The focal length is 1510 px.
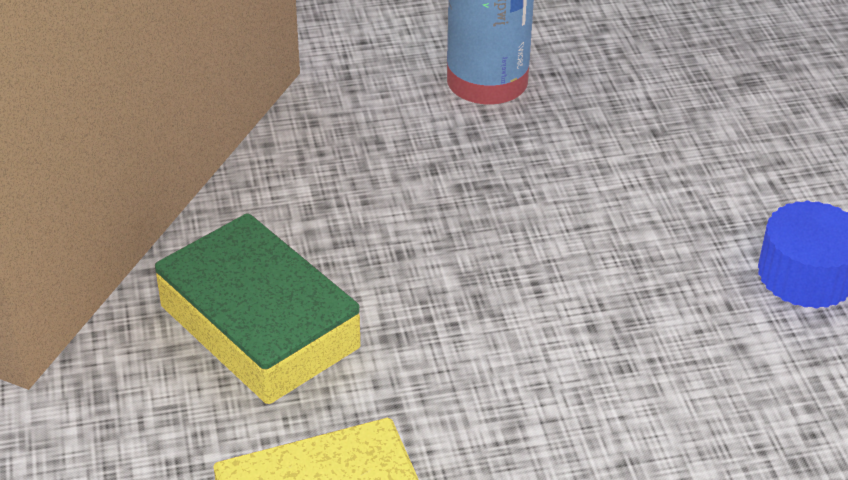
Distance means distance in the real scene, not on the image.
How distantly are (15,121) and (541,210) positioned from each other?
0.319m

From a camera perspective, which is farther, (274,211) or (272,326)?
(274,211)

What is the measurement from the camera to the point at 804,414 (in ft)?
2.520

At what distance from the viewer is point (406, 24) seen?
1.020 meters

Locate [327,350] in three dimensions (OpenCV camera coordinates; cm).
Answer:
(-5.0, 5.7, 77.8)

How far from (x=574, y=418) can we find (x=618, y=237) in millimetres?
140

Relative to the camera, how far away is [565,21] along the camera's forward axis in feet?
3.359

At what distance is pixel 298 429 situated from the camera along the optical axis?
75.8 cm

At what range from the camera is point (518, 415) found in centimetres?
76.6

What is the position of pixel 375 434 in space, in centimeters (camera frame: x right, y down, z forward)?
(-2.3, 9.2, 71.8)

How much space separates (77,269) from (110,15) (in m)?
0.135

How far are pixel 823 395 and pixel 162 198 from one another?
0.375 m

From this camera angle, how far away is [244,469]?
0.701 meters

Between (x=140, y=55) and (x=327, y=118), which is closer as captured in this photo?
(x=140, y=55)

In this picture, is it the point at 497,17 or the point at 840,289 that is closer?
the point at 840,289

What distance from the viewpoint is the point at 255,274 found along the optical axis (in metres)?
0.793

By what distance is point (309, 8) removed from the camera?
103.3cm

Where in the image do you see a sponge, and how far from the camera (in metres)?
(259, 307), 0.775 metres
